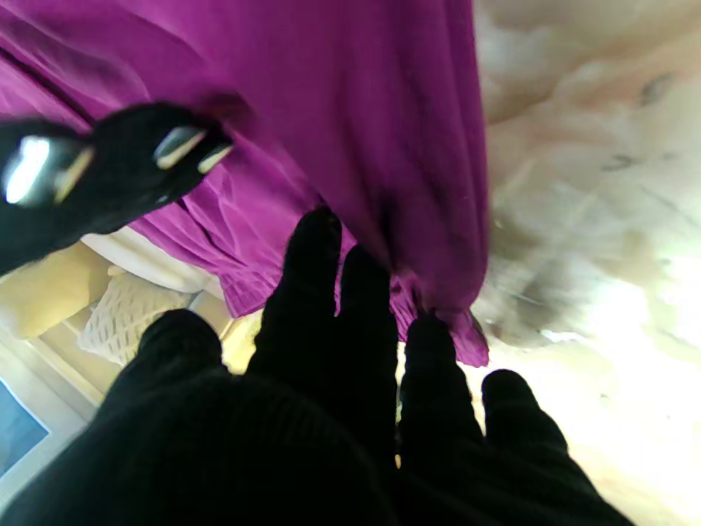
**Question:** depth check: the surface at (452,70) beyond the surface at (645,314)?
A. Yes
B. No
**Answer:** B

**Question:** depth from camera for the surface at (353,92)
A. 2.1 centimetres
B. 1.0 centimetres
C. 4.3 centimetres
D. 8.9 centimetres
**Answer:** D

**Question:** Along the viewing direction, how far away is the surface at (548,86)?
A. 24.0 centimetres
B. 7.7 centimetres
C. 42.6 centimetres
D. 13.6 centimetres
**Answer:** B

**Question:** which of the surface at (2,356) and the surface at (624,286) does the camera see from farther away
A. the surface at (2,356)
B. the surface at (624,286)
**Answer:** A

